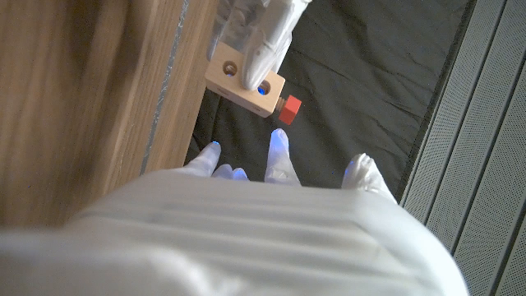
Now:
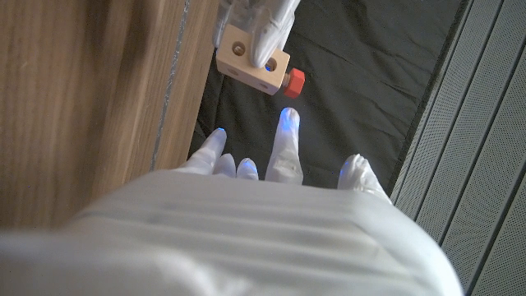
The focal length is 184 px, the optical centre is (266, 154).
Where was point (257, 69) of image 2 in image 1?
[249, 92]
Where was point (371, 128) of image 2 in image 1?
[373, 146]
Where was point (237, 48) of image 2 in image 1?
[230, 67]
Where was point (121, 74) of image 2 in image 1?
[99, 91]
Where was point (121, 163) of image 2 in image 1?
[98, 187]
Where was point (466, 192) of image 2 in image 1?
[472, 213]
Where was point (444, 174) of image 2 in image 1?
[448, 193]
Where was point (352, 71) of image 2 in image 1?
[352, 89]
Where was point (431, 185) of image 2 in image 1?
[434, 204]
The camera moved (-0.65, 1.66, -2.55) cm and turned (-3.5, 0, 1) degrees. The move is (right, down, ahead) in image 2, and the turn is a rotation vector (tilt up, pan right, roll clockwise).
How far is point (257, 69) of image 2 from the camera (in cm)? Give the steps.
Match in image 1: (249, 92)
Lens distortion: small, but non-square pixels can throw off triangulation
Depth ≈ 16.0 cm
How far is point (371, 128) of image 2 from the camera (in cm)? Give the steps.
Match in image 1: (373, 146)
Lens distortion: small
Corrected for the turn = (373, 146) rotated by (3.5, 0, -1) degrees = (373, 133)
Parallax in y = 133 - 128 = 5 px, too small to triangulate
Depth ≈ 69.8 cm
